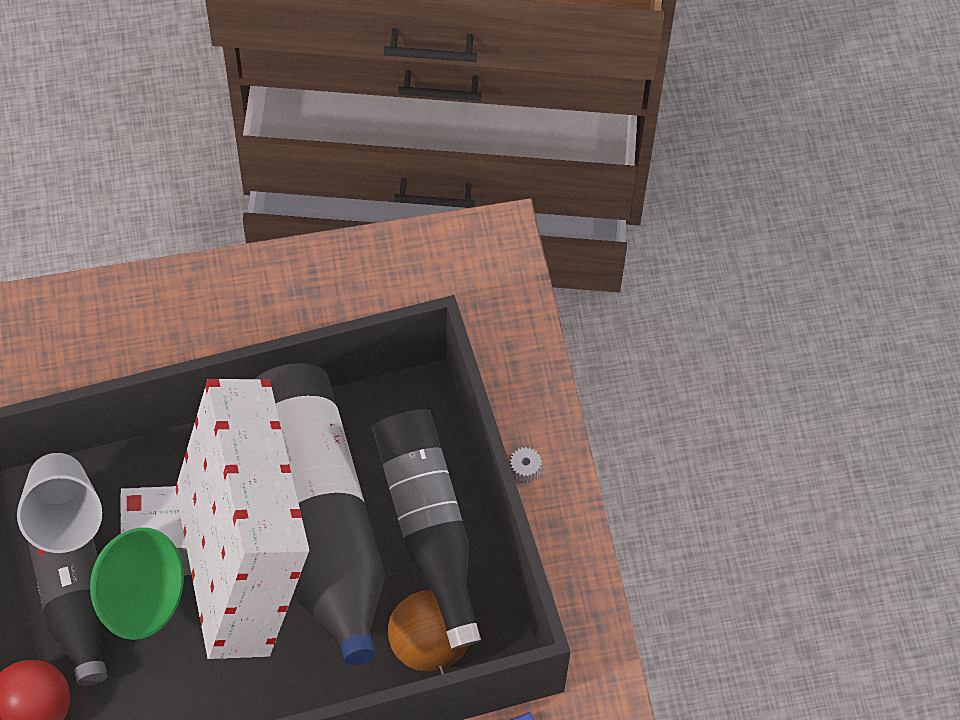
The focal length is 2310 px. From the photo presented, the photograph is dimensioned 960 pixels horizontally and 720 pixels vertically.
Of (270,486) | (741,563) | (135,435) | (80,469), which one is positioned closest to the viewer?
(270,486)

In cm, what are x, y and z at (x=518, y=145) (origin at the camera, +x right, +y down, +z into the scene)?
(5.4, -29.8, 321.1)

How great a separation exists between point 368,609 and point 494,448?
0.220 m

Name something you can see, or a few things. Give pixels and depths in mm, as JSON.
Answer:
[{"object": "box", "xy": [240, 518], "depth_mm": 2089}, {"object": "gear", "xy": [526, 459], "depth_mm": 2402}]

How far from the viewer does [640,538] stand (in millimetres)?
3126

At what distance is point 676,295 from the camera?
10.810 ft

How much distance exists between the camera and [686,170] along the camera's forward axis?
3.389 meters

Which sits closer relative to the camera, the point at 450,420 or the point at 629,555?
the point at 450,420

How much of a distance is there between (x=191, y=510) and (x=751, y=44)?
1.555 metres

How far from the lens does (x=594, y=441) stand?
10.464 ft

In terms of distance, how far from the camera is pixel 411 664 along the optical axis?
226.2 cm

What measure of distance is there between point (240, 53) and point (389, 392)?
0.745 meters

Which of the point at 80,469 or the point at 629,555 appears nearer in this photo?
the point at 80,469

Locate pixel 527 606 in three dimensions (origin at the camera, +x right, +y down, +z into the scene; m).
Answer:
(0.048, 0.248, 2.325)

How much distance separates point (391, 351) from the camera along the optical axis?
2413 mm

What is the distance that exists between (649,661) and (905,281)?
0.693 m

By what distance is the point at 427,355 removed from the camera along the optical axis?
8.022 feet

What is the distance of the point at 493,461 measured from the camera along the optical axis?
230.6 cm
